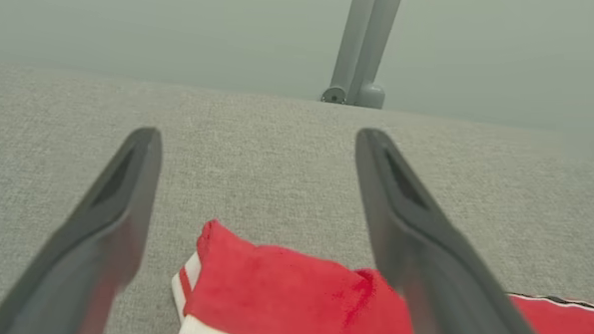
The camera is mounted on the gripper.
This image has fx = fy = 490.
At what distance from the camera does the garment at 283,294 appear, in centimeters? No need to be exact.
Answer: 21 cm.
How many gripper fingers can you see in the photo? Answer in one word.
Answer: Two
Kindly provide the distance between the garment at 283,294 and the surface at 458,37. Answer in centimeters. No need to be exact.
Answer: 61 cm.
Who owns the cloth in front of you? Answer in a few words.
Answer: I can't tell from the photo.
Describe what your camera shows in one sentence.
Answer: A crumpled piece of red fabric with some white parts lies on a grey textured surface in front of two gripper fingers, with a pale wall and a metal post behind.
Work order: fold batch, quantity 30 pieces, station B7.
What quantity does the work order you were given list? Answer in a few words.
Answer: 30 pieces
